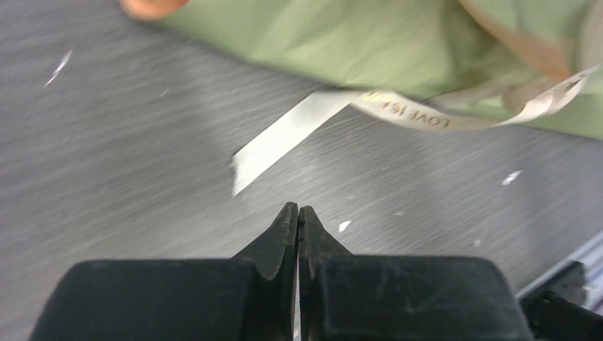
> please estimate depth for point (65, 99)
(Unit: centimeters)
19.2 cm
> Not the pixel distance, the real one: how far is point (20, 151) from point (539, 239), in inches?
21.4 in
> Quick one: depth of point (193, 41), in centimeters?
21.7 cm
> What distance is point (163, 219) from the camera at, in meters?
0.222 m
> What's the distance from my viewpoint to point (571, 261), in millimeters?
438 mm
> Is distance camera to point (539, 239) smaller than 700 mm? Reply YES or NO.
YES
